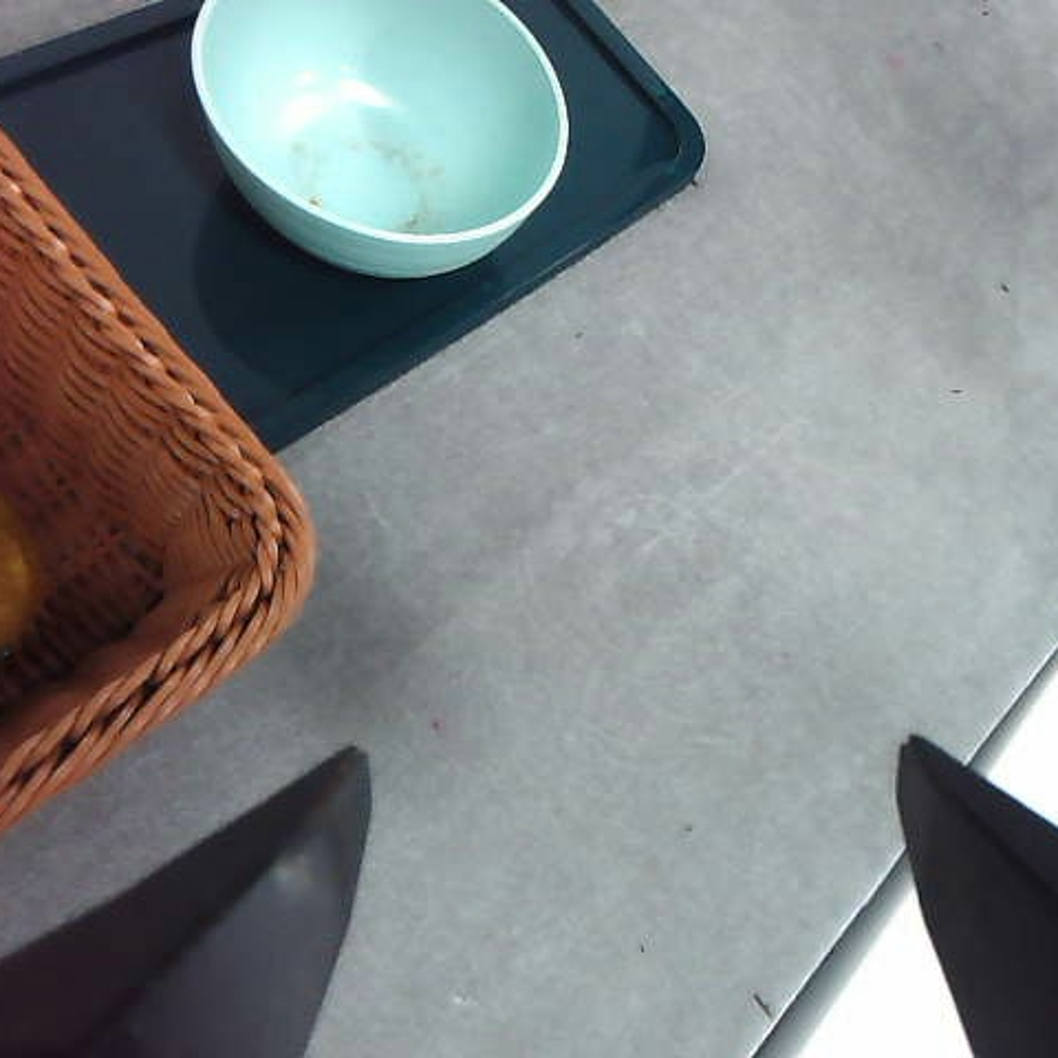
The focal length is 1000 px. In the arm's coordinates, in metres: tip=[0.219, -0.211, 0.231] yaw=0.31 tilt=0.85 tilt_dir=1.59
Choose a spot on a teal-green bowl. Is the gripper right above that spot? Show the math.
Teal-green bowl: pixel (393, 131)
Going straight down, the gripper lands at: (430, 914)
Gap right in the picture ≈ -0.042 m
Gap up in the picture ≈ 0.278 m
Picture right, in the arm's axes = (cos(yaw), sin(yaw)) = (cos(0.31), sin(0.31)) = (0.952, 0.305)
Picture up, in the arm's axes = (-sin(yaw), cos(yaw)) = (-0.305, 0.952)
Move = gap right × picture right + gap up × picture up = -0.042 × (0.952, 0.305) + 0.278 × (-0.305, 0.952) = (-0.125, 0.252) m
Target = tip + move = (0.219, -0.211) + (-0.125, 0.252) = (0.094, 0.041) m
Length of the move = √((-0.125)² + 0.252²) = 0.281 m
Lined up (within 0.02 m)? 0.281 ≥ 0.02, so no
